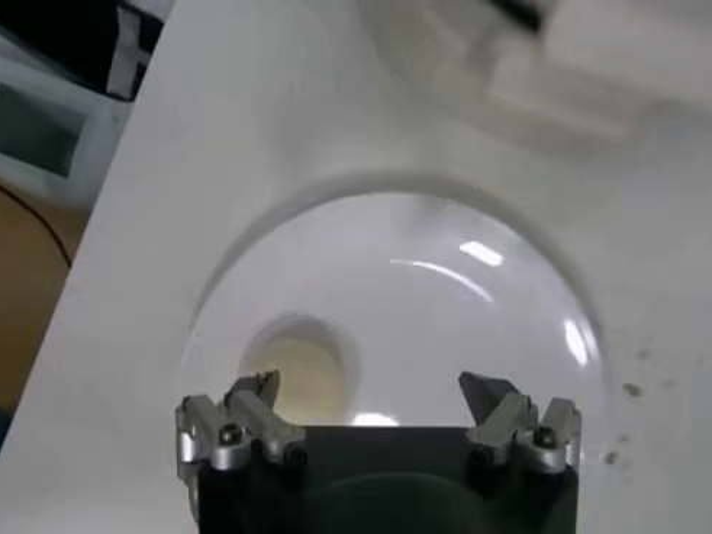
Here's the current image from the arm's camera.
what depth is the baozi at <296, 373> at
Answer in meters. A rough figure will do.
0.36 m.
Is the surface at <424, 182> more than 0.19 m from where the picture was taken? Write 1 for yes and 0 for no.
1
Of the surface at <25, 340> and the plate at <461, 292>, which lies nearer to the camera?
The plate at <461, 292>.
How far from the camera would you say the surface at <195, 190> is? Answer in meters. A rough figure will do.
0.36 m.
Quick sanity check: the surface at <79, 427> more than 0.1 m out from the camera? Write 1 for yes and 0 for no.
1
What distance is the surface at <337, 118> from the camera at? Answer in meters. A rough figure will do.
0.38 m.
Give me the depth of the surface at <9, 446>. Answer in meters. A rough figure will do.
0.34 m.
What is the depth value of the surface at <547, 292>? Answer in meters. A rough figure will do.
0.37 m.
